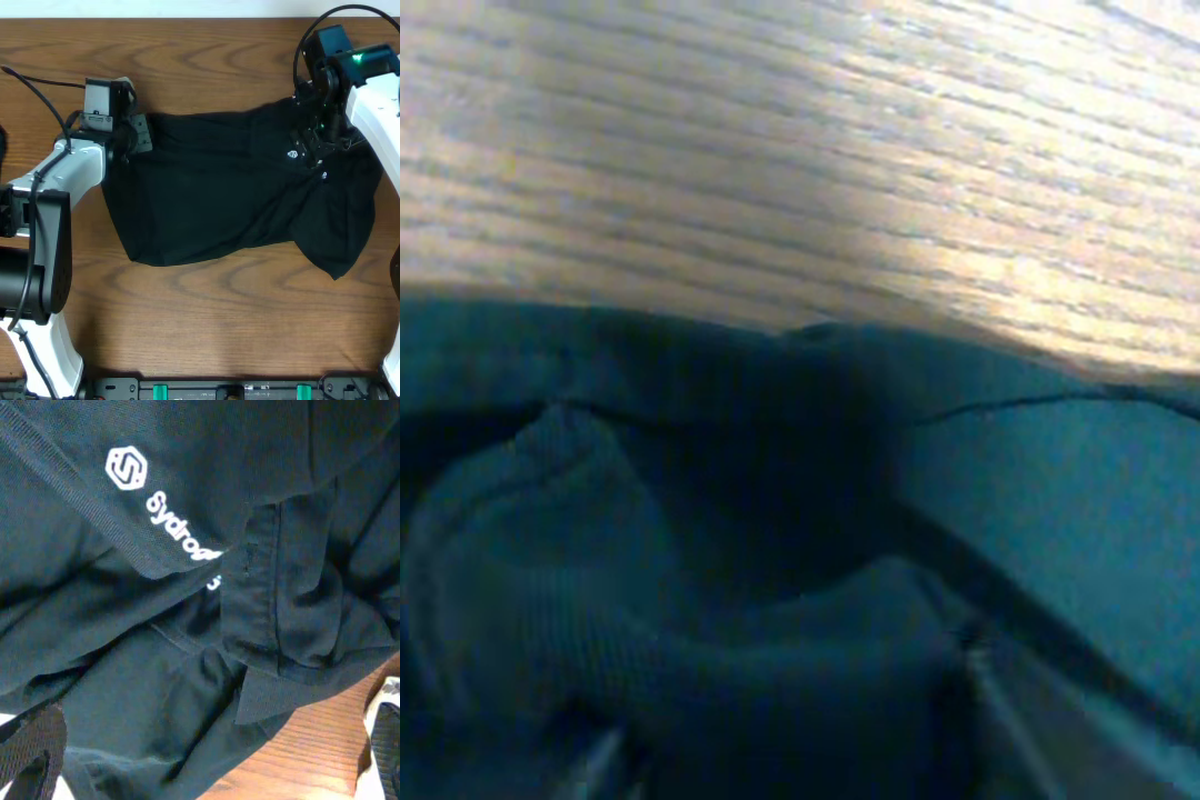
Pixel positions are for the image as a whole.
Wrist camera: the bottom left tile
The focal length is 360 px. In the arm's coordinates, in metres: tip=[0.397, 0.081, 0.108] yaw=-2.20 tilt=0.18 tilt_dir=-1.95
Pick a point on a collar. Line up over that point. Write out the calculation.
Collar: at (289, 600)
Where the gripper would land: (185, 592)
Gap right in the picture: about 0.050 m
Gap up in the picture: about -0.001 m
Picture right, in the arm's axes = (cos(yaw), sin(yaw)) = (cos(-2.20), sin(-2.20)) = (-0.589, -0.808)
Picture up, in the arm's axes = (-sin(yaw), cos(yaw)) = (0.808, -0.589)
Move = gap right * picture right + gap up * picture up = 0.050 * (-0.589, -0.808) + (-0.001) * (0.808, -0.589) = (-0.030, -0.040) m
Target = tip + move = (0.397, 0.081) + (-0.030, -0.040) = (0.367, 0.041) m
Distance to move = sqrt((-0.030)^2 + (-0.040)^2) = 0.050 m
Already lined up (within 0.02 m)? 0.050 >= 0.02, so no
